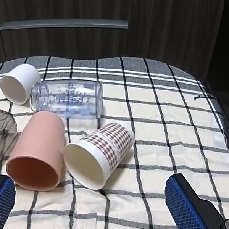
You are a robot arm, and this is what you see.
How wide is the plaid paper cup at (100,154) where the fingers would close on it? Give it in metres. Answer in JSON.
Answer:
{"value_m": 0.061}
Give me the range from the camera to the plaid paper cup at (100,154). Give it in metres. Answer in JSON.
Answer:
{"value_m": 0.288}
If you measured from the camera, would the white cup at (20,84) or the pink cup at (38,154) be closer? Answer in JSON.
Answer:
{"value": "pink cup"}
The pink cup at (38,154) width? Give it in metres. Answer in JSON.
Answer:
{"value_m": 0.070}
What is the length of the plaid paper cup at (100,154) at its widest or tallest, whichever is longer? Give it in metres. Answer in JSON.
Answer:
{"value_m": 0.100}
